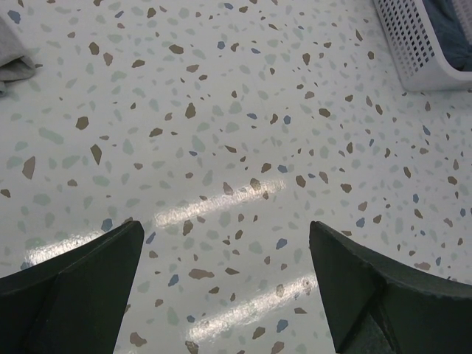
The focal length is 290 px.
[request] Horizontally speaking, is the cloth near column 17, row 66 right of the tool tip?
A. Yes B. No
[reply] B.
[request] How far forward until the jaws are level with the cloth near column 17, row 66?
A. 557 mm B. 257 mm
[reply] B.
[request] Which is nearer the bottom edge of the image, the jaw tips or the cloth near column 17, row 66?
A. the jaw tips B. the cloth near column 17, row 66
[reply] A.
